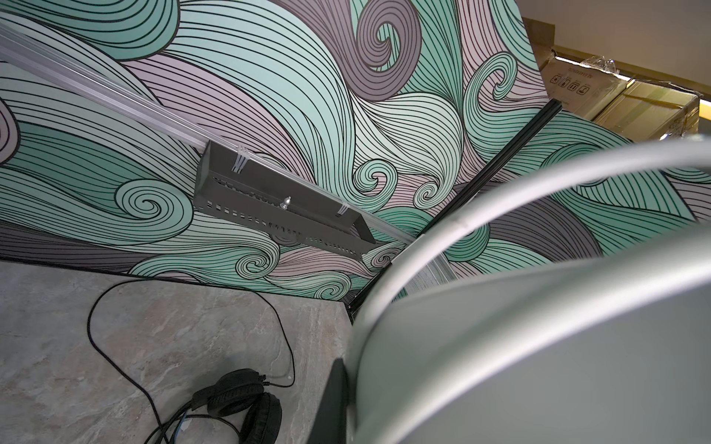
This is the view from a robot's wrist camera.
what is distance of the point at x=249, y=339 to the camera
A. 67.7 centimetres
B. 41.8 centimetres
A.
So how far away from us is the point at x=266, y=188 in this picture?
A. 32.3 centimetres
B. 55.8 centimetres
B.
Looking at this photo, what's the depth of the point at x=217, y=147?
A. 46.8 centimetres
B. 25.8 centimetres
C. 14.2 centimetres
A.
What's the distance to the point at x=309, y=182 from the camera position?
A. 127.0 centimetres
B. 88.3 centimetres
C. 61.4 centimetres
C.
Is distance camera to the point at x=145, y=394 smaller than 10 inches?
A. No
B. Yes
A.
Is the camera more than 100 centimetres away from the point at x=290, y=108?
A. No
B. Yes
A.
